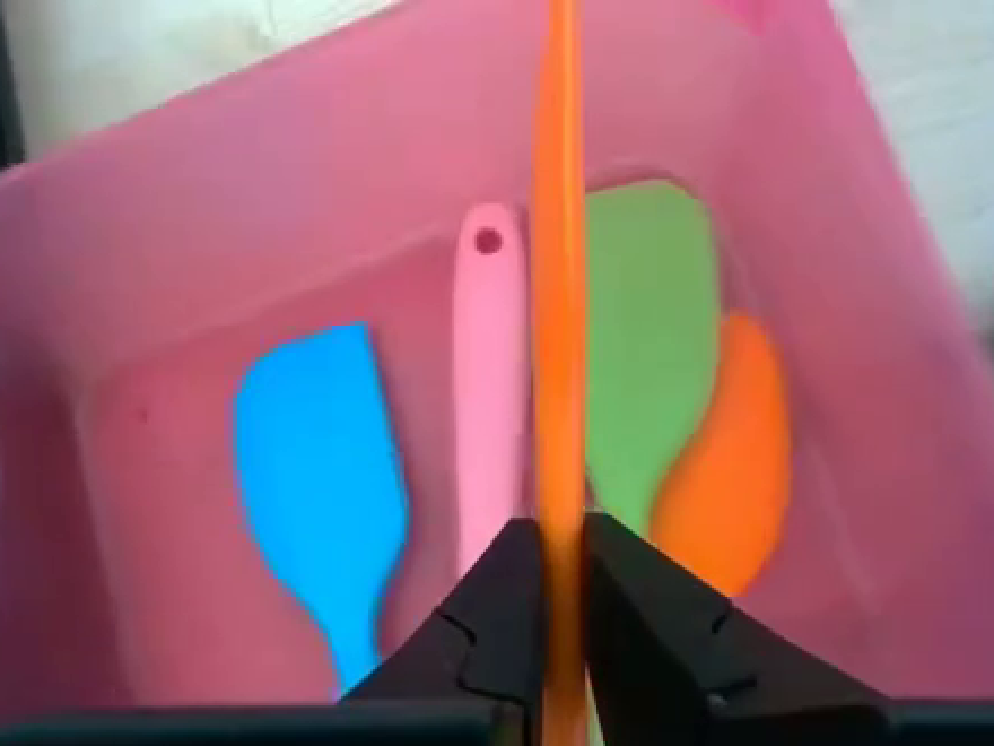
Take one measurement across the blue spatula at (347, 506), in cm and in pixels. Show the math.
Physical size ~ 4.4 cm
Edges: (249, 528), (406, 494)
Size in pixels = sqrt((406 - 249)**2 + (528 - 494)**2) = 161 px
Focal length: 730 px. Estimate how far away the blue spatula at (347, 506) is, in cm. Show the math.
Depth = focal length * physical size / size in pixels = 730 * 4.4 / 161 = 20.0 cm
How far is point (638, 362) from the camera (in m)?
0.178
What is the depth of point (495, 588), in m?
0.080
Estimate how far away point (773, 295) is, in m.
0.179
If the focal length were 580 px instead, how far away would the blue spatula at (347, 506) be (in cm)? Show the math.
Depth = focal length * physical size / size in pixels = 580 * 4.4 / 161 = 15.9 cm
